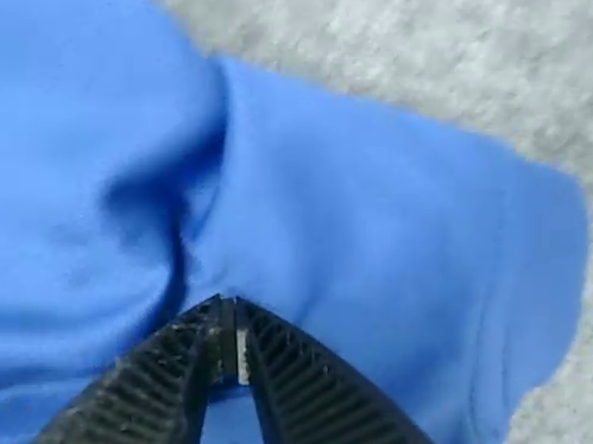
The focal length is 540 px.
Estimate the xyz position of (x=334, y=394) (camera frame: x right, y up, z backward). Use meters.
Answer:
(0.007, -0.032, -0.098)

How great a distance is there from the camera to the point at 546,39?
132 mm

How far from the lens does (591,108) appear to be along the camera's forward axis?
135 mm

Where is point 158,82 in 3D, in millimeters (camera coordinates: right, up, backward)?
(-30, 30, -117)

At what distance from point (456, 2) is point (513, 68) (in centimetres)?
2.1

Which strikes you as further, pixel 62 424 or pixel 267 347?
pixel 267 347

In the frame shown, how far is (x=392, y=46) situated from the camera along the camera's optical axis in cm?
12.8

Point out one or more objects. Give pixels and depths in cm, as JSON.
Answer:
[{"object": "blue shirt", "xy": [358, 246], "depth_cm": 12.5}]

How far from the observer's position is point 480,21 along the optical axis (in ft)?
0.425

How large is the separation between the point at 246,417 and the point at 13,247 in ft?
0.217

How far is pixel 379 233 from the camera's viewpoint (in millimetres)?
125

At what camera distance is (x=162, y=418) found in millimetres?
90

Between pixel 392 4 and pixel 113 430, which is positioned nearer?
pixel 113 430

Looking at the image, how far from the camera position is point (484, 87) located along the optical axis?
0.431ft

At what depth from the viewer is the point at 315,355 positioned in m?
0.109

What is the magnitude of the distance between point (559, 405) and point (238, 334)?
3.54 inches
